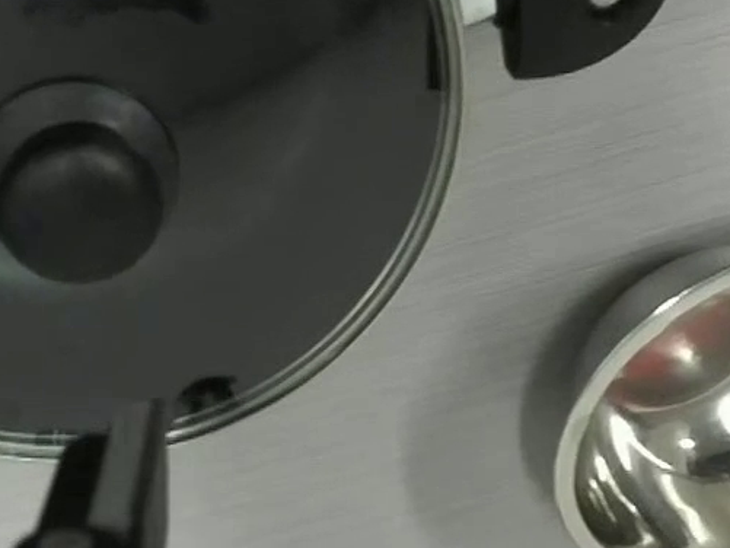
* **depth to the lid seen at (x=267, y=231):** 366 mm
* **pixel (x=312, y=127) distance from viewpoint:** 350 mm
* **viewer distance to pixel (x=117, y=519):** 120 mm
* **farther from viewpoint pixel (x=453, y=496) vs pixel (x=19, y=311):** pixel (x=453, y=496)
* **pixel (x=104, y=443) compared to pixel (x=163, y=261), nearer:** pixel (x=104, y=443)
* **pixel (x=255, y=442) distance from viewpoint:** 542 mm
